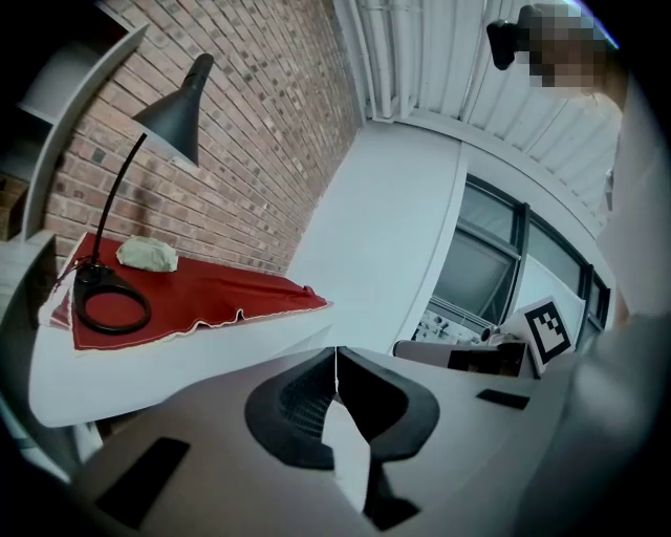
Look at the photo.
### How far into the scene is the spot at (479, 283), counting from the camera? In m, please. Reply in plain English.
Its depth is about 1.25m.

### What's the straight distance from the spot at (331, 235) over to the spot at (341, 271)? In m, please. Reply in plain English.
I'd say 0.31m.

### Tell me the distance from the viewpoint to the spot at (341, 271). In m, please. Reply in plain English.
Close to 1.21m.

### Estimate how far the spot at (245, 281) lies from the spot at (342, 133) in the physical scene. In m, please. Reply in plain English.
1.44m

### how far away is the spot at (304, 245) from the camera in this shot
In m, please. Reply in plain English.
Roughly 1.32m.

